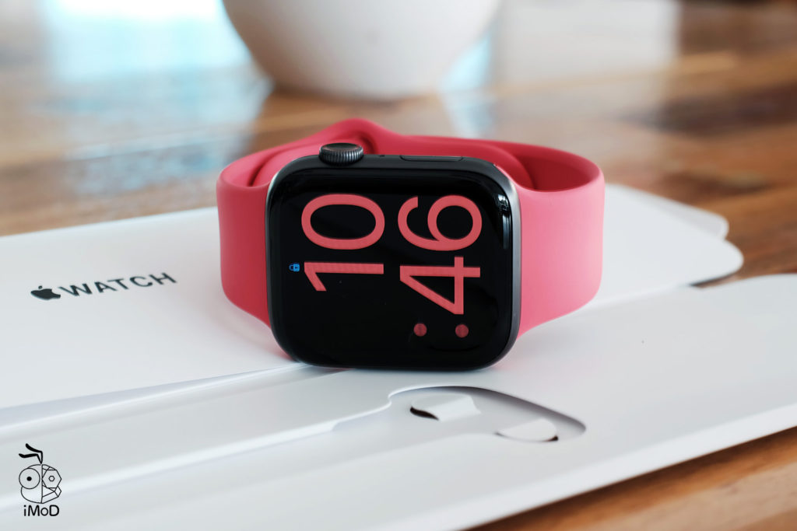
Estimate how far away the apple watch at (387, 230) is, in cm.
23.2
